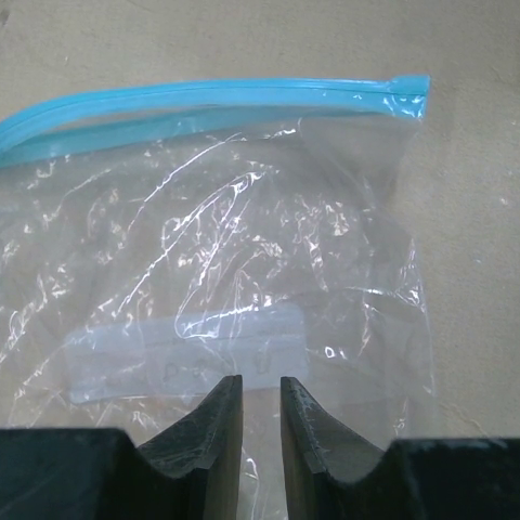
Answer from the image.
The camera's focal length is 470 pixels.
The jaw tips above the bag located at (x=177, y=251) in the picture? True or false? False.
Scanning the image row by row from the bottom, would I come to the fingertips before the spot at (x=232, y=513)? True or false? False.
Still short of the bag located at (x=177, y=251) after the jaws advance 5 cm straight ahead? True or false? True.
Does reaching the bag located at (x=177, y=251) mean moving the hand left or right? Left.
